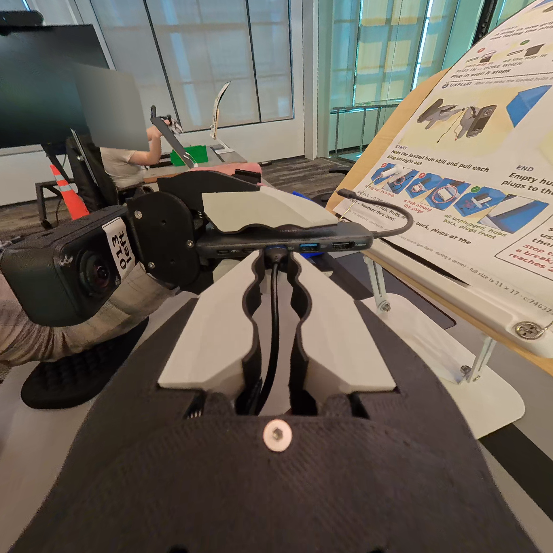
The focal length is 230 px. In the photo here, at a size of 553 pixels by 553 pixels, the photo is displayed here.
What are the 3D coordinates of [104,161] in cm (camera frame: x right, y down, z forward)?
(-134.0, -89.9, 181.3)

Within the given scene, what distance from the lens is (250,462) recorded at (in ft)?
0.150

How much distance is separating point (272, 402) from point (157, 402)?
0.271 meters

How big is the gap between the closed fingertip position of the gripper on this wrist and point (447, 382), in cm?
29.5

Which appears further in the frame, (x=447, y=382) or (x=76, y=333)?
(x=76, y=333)

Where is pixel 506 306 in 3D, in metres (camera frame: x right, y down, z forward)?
(0.154, 0.020, 0.155)

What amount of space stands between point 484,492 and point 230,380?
0.059 meters

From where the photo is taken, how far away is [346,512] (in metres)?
0.040

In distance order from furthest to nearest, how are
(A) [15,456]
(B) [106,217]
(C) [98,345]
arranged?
(C) [98,345]
(A) [15,456]
(B) [106,217]

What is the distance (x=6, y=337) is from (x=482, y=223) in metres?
0.518

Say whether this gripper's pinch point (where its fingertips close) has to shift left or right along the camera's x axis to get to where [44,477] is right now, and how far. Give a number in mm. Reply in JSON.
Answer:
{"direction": "left", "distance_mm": 254}

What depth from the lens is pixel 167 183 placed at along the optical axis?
15.8cm

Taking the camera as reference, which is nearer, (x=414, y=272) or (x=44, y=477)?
(x=414, y=272)

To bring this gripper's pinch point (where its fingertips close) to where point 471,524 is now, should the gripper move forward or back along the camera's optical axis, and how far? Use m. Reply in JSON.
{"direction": "back", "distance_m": 0.114}

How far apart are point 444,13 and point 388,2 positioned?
1.309 metres

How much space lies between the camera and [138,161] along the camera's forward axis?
72.04 inches

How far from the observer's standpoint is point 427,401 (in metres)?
0.060

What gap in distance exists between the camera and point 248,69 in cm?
416.4

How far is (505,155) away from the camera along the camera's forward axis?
201 mm

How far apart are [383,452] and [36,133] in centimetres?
415.7

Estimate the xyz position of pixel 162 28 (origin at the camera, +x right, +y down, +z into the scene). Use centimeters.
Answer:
(-175.4, -381.1, 356.3)

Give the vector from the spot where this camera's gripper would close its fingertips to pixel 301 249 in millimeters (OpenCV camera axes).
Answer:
(17, -3, 3)

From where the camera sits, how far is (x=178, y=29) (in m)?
3.628

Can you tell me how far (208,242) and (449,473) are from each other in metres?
0.156

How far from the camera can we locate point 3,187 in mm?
3671

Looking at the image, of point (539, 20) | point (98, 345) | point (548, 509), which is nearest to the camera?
point (548, 509)

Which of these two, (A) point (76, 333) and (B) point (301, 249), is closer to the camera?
(B) point (301, 249)
